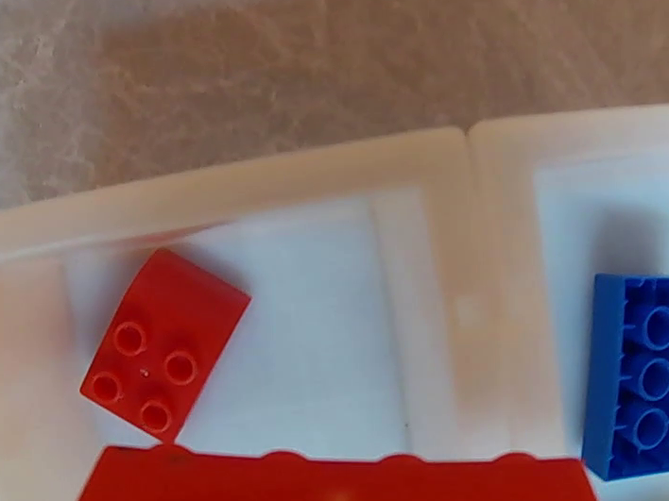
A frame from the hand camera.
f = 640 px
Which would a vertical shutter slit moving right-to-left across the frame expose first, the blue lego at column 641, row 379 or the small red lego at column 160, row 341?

The blue lego.

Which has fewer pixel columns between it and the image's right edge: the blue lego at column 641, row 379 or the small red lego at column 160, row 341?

The blue lego.

